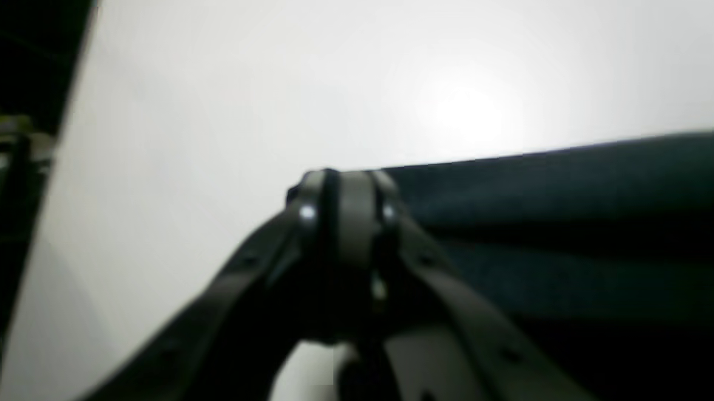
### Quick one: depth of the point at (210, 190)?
23.2cm.

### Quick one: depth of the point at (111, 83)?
29.9cm.

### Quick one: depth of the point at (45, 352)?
23.0cm.

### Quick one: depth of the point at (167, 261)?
22.4cm.

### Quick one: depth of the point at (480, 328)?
6.7cm.

